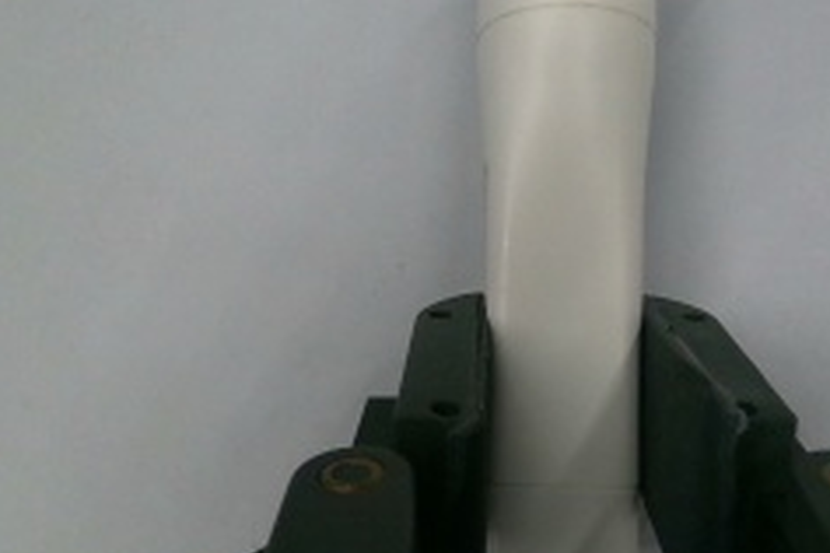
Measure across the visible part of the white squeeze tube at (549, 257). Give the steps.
True span: about 1.9 cm
Edges: (488, 257), (642, 257)
Span in pixels = 642 - 488 = 154 px
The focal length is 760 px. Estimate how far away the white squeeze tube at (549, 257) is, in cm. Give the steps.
Distance = focal length * true span / span in pixels = 760 * 1.9 / 154 = 9.4 cm
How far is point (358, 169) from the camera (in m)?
0.13
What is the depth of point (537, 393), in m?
0.10
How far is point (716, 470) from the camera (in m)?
0.08
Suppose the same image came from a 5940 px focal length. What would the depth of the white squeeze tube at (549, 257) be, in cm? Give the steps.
Distance = focal length * true span / span in pixels = 5940 * 1.9 / 154 = 73.3 cm
